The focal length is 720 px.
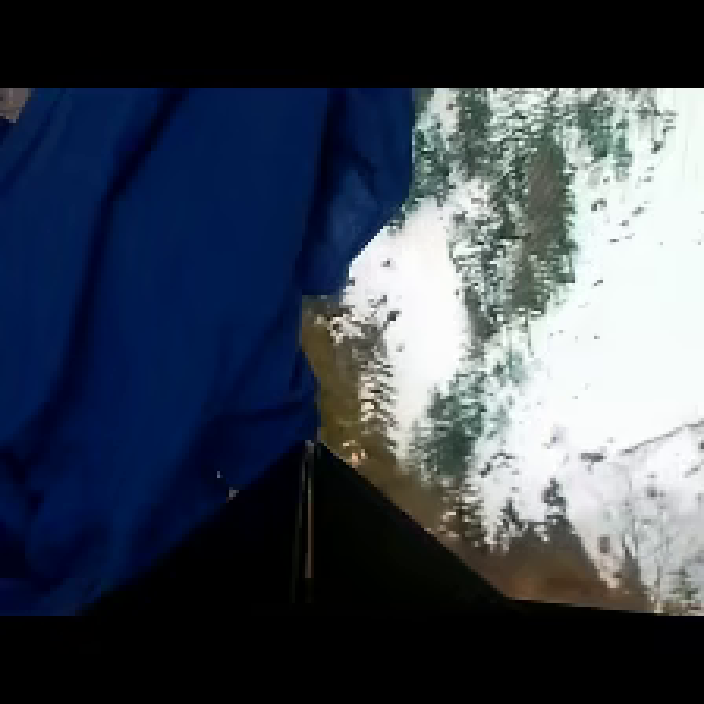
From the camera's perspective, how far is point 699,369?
0.295m
